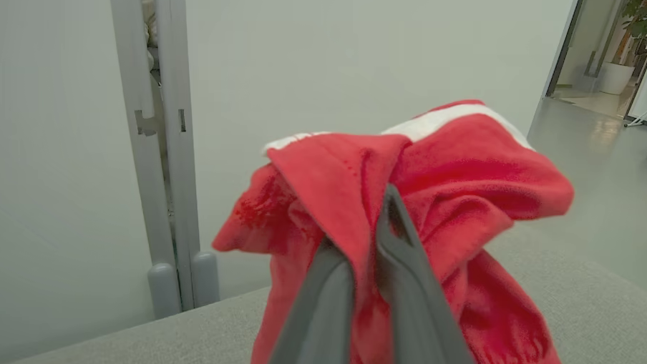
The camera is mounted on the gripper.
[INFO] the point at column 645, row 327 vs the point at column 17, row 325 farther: the point at column 17, row 325
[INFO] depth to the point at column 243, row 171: 0.623 m
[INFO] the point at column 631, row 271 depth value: 1.262 m
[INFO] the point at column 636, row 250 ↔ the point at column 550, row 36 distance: 1.143 m
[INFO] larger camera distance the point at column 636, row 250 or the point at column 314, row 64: the point at column 636, row 250
